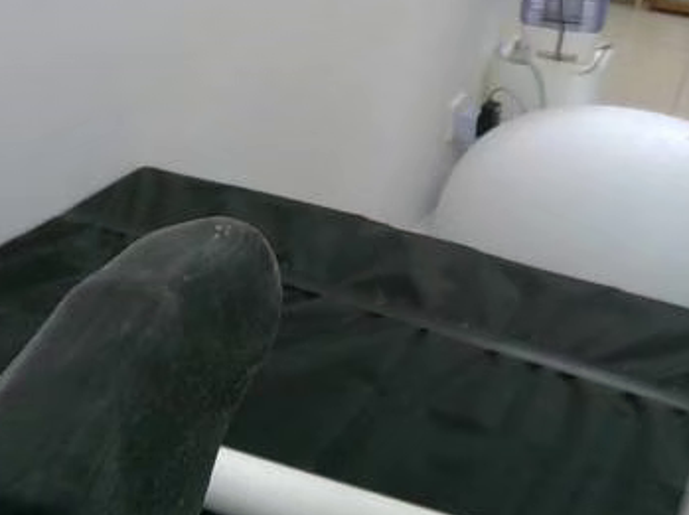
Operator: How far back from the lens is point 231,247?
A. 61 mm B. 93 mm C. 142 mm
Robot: B
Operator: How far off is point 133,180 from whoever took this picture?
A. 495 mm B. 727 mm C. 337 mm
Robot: B
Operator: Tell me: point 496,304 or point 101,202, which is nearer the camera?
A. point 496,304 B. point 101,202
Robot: A
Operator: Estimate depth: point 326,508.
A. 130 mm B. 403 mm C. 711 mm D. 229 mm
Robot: B
